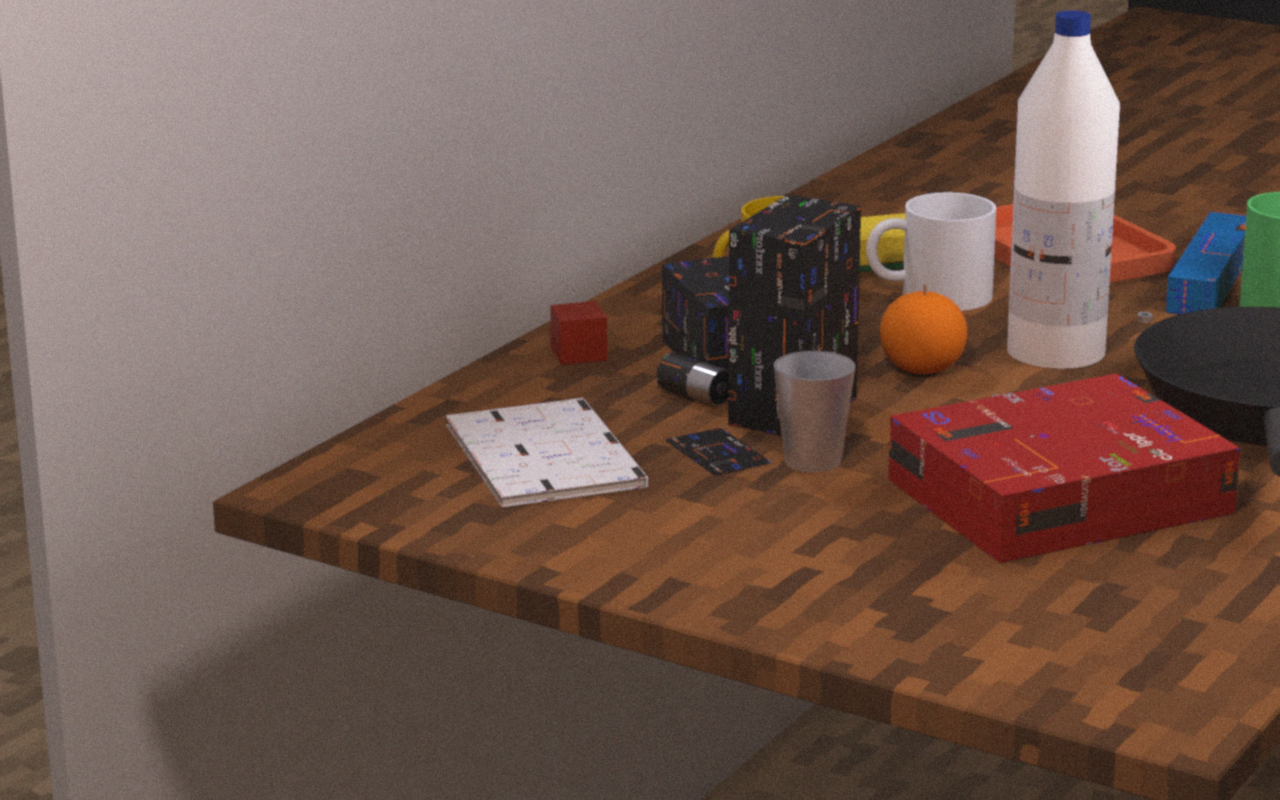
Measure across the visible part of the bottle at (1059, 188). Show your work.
Real span ≈ 8.7 cm
Opposite edges: (1014, 186), (1114, 191)
Span in pixels = √((1114 − 1014)² + (191 − 186)²) = 100 px
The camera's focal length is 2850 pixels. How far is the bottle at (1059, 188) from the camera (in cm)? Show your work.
Distance = focal length × real span ÷ span in pixels = 2850 × 8.7 ÷ 100 = 247.9 cm
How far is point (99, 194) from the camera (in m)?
2.369
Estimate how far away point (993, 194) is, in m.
3.000
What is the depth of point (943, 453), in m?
2.218
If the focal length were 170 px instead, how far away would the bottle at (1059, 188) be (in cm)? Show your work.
Distance = focal length × real span ÷ span in pixels = 170 × 8.7 ÷ 100 = 14.8 cm
